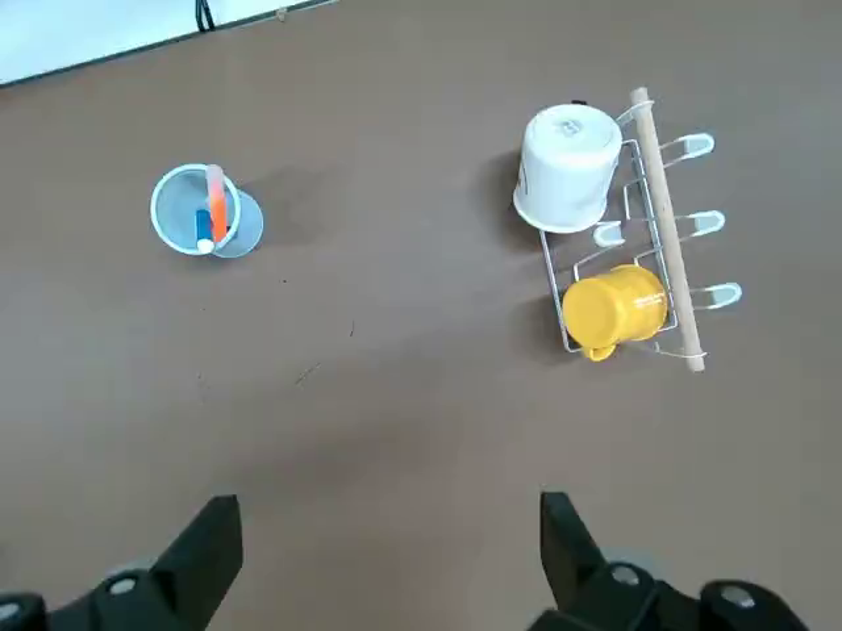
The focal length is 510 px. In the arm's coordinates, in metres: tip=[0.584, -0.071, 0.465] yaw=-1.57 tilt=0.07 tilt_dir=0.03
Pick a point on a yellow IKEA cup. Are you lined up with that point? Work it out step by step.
Yellow IKEA cup: at (612, 308)
Where the gripper would land: (418, 347)
Offset right in the image: about 0.172 m
Offset up in the image: about 0.049 m
Image right, in the arm's axes = (cos(yaw), sin(yaw)) = (cos(-1.57), sin(-1.57)) = (0.001, -1.000)
Image up, in the arm's axes = (-sin(yaw), cos(yaw)) = (1.000, 0.001)
Move = offset right * image right + offset up * image up = 0.172 * (0.001, -1.000) + 0.049 * (1.000, 0.001) = (0.049, -0.172) m
Target = tip + move = (0.584, -0.071) + (0.049, -0.172) = (0.633, -0.243) m
Length of the move = sqrt(0.049^2 + (-0.172)^2) = 0.179 m
Lined up (within 0.02 m)? 0.179 >= 0.02, so no
